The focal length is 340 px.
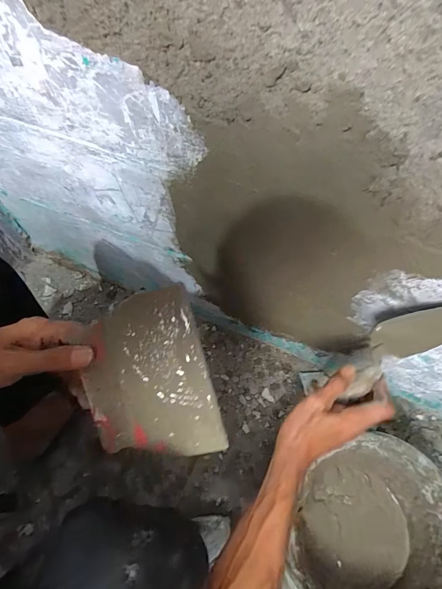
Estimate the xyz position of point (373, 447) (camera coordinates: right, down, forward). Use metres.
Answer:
(0.255, 0.256, 0.564)

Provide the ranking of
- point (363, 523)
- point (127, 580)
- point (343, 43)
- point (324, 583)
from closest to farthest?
point (127, 580) → point (343, 43) → point (324, 583) → point (363, 523)

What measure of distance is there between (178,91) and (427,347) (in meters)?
0.443

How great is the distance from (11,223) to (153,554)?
0.836 meters

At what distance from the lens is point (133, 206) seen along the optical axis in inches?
21.82

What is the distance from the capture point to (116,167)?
493 millimetres

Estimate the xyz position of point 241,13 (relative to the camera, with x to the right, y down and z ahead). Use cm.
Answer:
(1.7, -22.6, 27.1)

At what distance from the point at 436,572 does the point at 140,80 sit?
30.29 inches

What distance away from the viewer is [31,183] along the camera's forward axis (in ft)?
2.139

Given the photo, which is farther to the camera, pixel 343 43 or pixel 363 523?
pixel 363 523

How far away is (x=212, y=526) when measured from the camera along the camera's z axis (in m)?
0.604

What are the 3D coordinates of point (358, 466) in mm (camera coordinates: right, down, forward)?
(250, 312, 610)

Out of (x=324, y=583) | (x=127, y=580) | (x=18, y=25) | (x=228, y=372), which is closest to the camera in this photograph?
(x=127, y=580)

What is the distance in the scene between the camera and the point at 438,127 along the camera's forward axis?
27.9 centimetres

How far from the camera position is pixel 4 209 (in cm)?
78.5

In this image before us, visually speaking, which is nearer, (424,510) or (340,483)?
(424,510)

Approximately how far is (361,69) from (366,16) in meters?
0.034

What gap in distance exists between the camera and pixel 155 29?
0.309 m

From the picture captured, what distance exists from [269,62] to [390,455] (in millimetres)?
588

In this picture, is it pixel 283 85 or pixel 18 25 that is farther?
pixel 18 25

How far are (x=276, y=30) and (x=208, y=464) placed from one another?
717mm

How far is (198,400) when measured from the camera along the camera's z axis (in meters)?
0.339

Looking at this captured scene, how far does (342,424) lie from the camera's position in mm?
415
